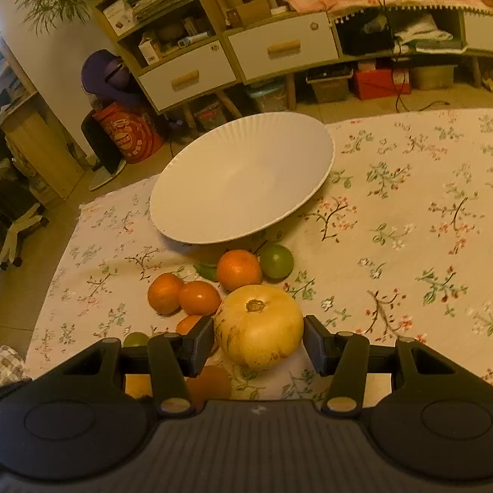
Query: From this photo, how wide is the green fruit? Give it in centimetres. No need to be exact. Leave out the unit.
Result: 3
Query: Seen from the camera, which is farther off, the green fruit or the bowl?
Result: bowl
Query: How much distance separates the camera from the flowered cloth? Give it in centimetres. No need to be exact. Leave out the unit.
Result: 21
